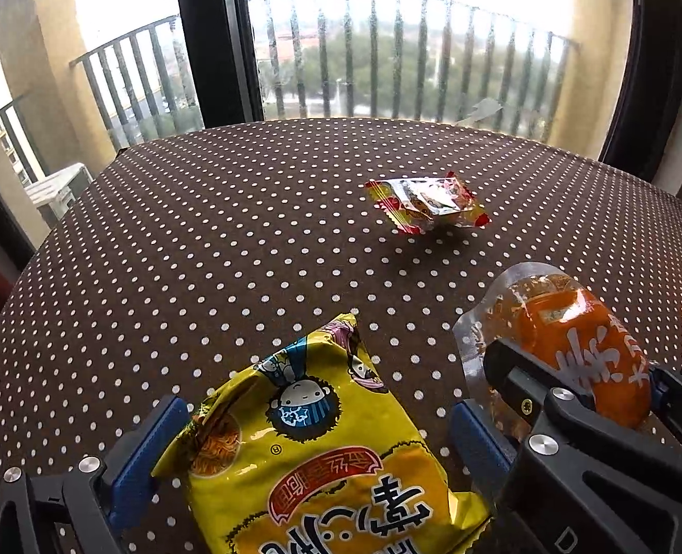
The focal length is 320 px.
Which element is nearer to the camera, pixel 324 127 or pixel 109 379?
pixel 109 379

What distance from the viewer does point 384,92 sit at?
441 mm

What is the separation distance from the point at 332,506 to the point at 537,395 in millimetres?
62

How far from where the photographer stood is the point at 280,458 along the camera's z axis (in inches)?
2.49

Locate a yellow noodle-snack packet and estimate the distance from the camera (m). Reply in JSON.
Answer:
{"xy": [340, 490], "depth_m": 0.060}

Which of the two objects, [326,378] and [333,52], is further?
[333,52]

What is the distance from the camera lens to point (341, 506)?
0.190 feet

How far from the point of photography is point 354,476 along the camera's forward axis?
61 millimetres

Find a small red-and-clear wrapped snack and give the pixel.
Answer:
(426,204)

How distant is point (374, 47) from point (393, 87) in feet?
0.242

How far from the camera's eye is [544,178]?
8.33 inches

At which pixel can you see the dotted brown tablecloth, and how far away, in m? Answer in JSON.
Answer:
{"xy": [210, 237], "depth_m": 0.154}

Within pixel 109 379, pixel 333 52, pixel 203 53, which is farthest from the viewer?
pixel 333 52

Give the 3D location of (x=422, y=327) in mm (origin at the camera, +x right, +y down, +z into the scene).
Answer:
(32, 19, 119)

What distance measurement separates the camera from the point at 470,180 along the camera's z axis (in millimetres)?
195

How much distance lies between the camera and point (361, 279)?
135mm

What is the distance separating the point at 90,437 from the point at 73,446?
0.035 feet

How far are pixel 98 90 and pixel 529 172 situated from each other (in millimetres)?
2117

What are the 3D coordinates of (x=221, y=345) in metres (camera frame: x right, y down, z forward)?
(-0.045, 0.025, 0.112)

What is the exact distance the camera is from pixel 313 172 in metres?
0.195
